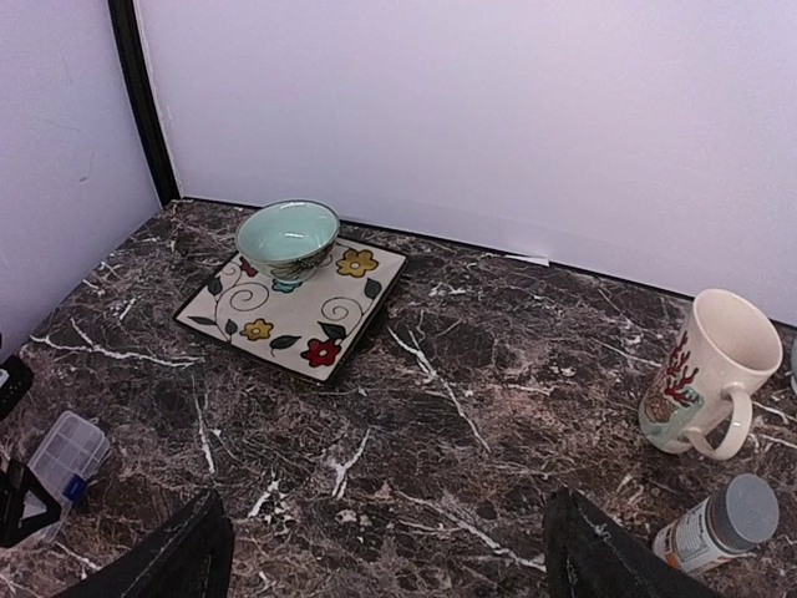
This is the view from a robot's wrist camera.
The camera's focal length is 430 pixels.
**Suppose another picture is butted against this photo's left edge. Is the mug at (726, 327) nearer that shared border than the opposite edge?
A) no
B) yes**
A

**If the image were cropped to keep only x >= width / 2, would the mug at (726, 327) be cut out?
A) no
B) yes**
A

